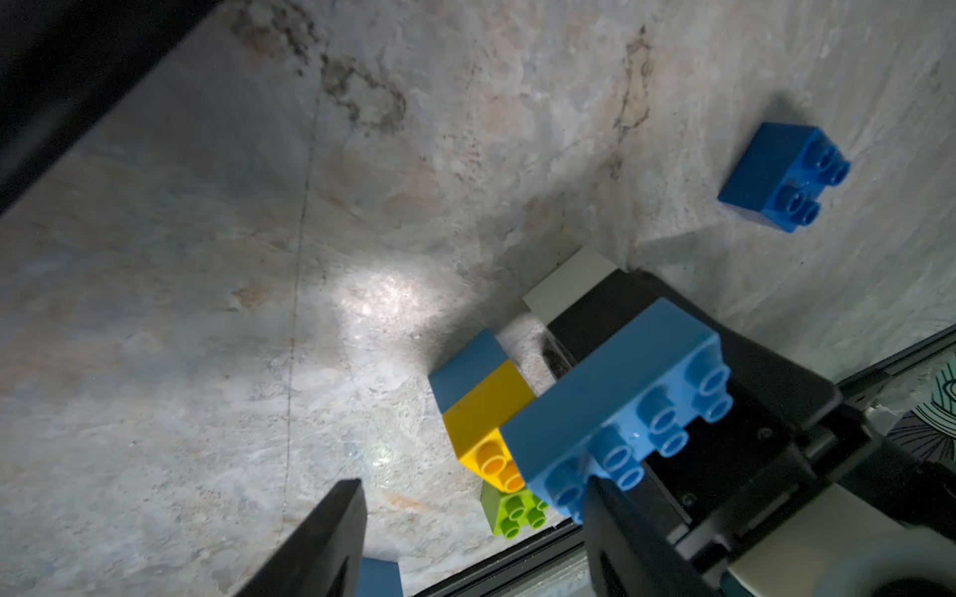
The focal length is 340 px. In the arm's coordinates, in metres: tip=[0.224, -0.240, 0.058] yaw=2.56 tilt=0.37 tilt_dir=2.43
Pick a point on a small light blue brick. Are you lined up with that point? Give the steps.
Small light blue brick: pixel (483, 355)
Spot straight below the gripper: (450, 434)
Offset right in the image: about 0.020 m
Offset up in the image: about 0.012 m
Image right, in the arm's axes = (cos(yaw), sin(yaw)) = (cos(2.56), sin(2.56)) = (-0.836, 0.549)
Image up, in the arm's axes = (-sin(yaw), cos(yaw)) = (-0.549, -0.836)
Move = offset right * image right + offset up * image up = 0.020 * (-0.836, 0.549) + 0.012 * (-0.549, -0.836) = (-0.023, 0.001) m
Goal = tip + move = (0.224, -0.240) + (-0.023, 0.001) = (0.201, -0.239) m
Length of the move = sqrt((-0.023)^2 + 0.001^2) = 0.023 m
Lined up (within 0.02 m)? 0.023 >= 0.02, so no
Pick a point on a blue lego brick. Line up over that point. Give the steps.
Blue lego brick: pixel (791, 162)
Spot straight below the gripper: (450, 434)
Offset right in the image: about 0.142 m
Offset up in the image: about 0.071 m
Image right, in the arm's axes = (cos(yaw), sin(yaw)) = (cos(2.56), sin(2.56)) = (-0.836, 0.549)
Image up, in the arm's axes = (-sin(yaw), cos(yaw)) = (-0.549, -0.836)
Move = offset right * image right + offset up * image up = 0.142 * (-0.836, 0.549) + 0.071 * (-0.549, -0.836) = (-0.158, 0.019) m
Goal = tip + move = (0.224, -0.240) + (-0.158, 0.019) = (0.066, -0.221) m
Length of the move = sqrt((-0.158)^2 + 0.019^2) = 0.159 m
Lined up before moving (within 0.02 m)? 0.159 >= 0.02, so no
